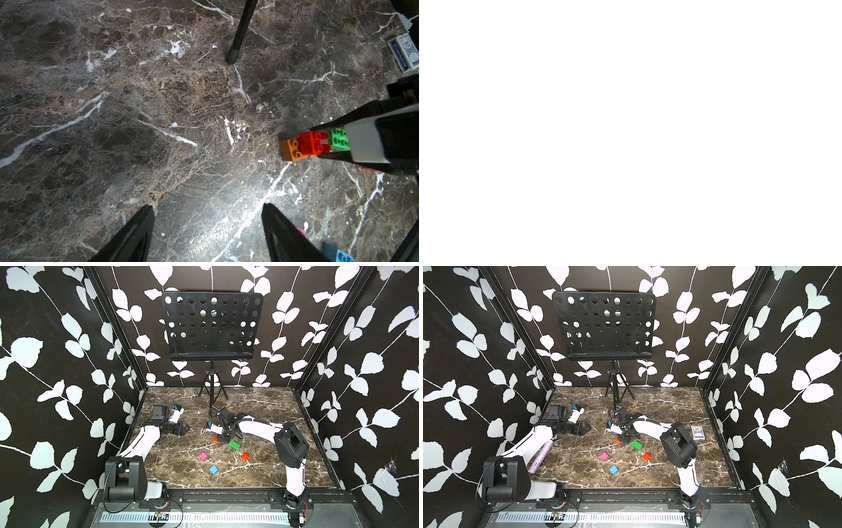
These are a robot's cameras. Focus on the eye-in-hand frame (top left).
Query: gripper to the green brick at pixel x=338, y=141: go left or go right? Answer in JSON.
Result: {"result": "right"}
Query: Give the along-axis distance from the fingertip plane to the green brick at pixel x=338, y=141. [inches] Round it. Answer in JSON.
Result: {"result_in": 6}
